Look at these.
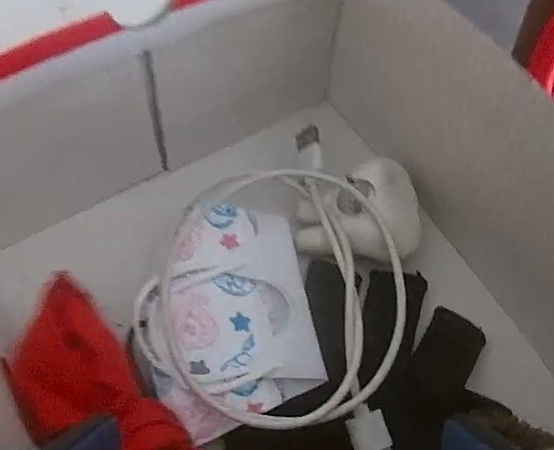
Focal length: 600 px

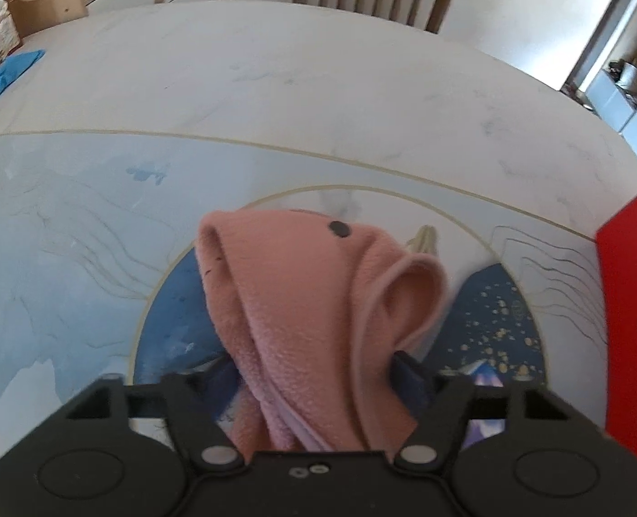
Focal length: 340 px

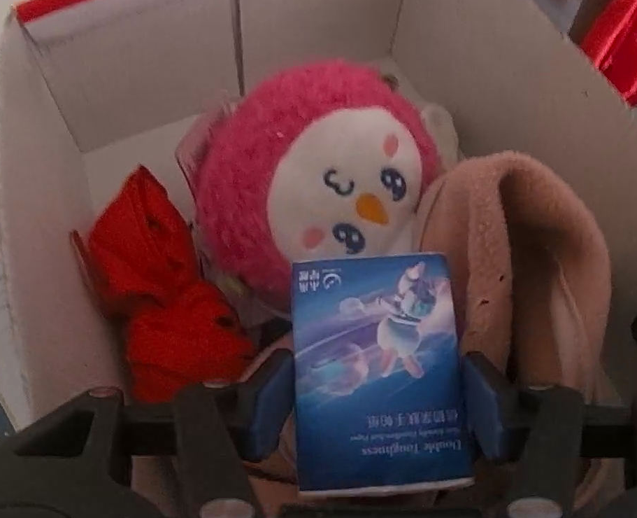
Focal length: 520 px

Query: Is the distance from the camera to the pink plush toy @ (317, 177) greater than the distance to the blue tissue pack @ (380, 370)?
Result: yes
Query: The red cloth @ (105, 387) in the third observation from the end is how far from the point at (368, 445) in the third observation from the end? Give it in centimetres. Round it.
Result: Looks like 10 centimetres.
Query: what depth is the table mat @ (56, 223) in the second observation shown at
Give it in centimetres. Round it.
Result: Roughly 19 centimetres.
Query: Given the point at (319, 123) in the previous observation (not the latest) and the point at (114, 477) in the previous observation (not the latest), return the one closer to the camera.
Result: The point at (114, 477) in the previous observation (not the latest), it seems.
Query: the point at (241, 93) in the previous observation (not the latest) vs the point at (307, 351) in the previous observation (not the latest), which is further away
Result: The point at (241, 93) in the previous observation (not the latest) is further.
